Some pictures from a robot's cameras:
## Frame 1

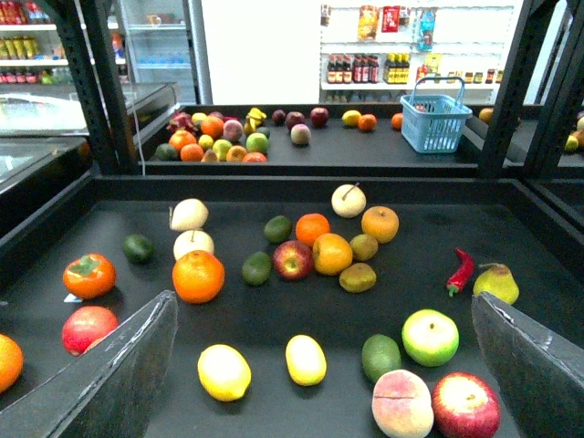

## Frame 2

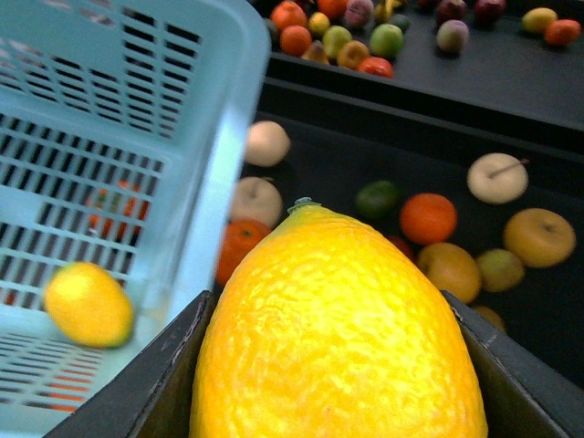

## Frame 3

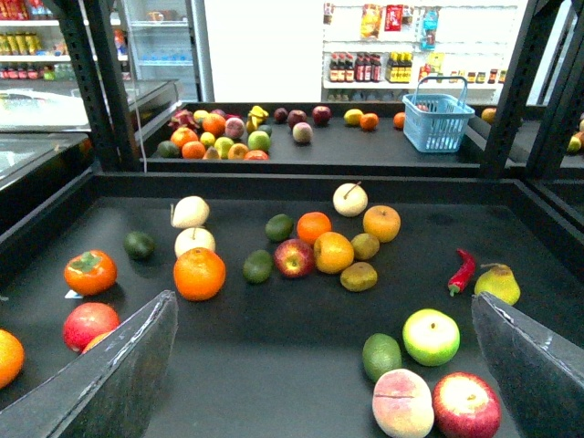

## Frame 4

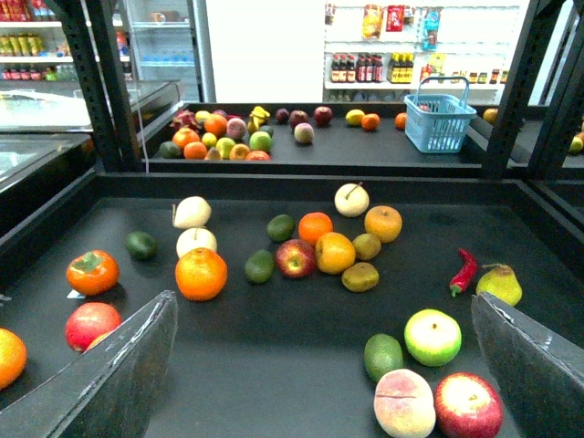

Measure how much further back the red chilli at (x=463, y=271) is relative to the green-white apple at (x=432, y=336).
roughly 7.5 inches

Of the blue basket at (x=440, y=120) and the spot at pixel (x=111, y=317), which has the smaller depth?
the spot at pixel (x=111, y=317)

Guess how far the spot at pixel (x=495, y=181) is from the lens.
roughly 39.5 inches

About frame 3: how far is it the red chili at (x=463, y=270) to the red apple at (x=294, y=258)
roughly 13.5 inches

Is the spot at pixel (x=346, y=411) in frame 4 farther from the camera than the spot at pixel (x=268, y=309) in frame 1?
nope

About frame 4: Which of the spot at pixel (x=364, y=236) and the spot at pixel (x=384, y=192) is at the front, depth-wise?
the spot at pixel (x=364, y=236)

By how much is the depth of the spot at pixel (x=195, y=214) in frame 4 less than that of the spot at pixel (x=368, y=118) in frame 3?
31.9 inches

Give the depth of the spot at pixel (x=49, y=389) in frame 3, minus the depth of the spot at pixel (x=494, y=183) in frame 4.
-36.2 inches

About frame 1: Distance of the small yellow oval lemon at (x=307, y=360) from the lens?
roughly 20.9 inches

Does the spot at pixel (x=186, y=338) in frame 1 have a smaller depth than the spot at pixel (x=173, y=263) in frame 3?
yep

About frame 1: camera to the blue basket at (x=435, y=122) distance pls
roughly 55.0 inches

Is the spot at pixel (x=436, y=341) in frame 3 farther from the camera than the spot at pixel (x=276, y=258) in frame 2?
yep

